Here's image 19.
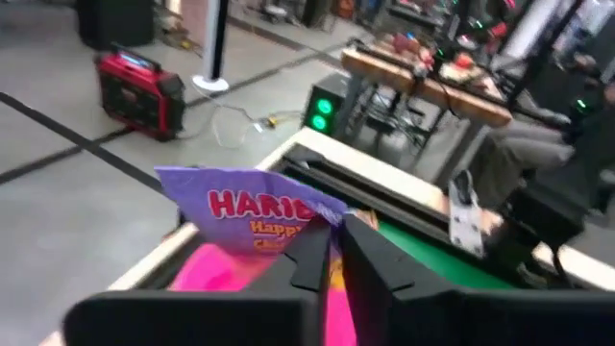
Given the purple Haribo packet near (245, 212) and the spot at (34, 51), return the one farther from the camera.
the spot at (34, 51)
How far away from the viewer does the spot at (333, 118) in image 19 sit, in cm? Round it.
201 centimeters
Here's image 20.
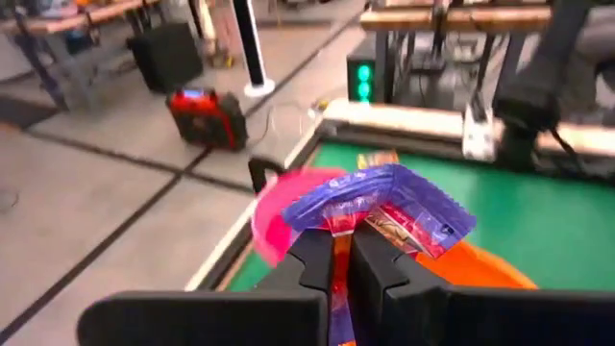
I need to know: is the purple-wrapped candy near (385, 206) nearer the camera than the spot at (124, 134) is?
yes
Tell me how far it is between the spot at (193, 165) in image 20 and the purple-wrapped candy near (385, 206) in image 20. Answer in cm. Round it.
226 centimeters
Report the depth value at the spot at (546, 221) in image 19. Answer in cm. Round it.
40 centimeters
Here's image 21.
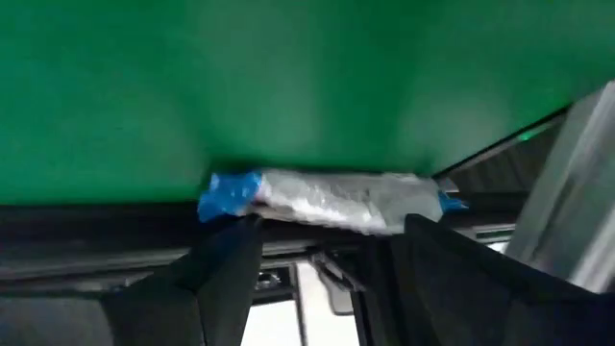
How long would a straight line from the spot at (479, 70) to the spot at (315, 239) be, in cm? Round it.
8 centimeters
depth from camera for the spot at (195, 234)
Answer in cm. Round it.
11 centimeters
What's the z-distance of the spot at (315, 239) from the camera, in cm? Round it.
13 centimeters
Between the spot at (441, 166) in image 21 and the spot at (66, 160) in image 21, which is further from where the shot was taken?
the spot at (441, 166) in image 21
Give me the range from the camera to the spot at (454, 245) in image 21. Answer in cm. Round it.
8 centimeters
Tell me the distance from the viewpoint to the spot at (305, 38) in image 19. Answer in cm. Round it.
503 centimeters
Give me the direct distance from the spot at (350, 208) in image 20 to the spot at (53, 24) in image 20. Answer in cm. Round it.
337 centimeters
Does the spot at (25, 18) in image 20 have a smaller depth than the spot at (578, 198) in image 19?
no
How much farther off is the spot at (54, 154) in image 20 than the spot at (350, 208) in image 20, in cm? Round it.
246 centimeters
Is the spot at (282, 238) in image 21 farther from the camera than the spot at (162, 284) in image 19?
no
